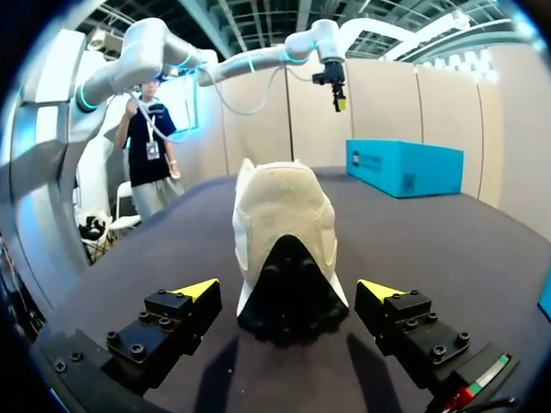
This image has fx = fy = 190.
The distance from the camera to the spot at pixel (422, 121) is 1408 mm.
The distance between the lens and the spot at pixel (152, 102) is 932 mm.
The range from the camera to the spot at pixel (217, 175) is 2047 mm.
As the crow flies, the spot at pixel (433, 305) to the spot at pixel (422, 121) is 2165 mm.
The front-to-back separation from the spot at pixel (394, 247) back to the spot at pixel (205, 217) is 183 mm.
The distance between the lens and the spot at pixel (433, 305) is 110 mm.
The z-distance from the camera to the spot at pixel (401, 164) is 368 mm.
